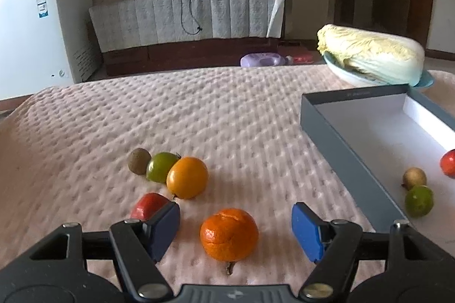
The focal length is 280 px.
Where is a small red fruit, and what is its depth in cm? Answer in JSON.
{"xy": [454, 162], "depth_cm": 22.3}
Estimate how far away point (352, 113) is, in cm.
32.0
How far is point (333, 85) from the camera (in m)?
0.419
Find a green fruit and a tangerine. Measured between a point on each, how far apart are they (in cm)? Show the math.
Green fruit: pixel (418, 199), depth ≈ 19.0 cm
Tangerine: pixel (229, 234), depth ≈ 17.5 cm
Difference in the image plane ≈ 15.5 cm
Depth difference = 19.0 - 17.5 = 1.5 cm
Distance = √(difference in the image plane² + depth difference²) = √(15.5² + 1.5²) = 15.6 cm
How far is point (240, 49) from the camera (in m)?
1.681
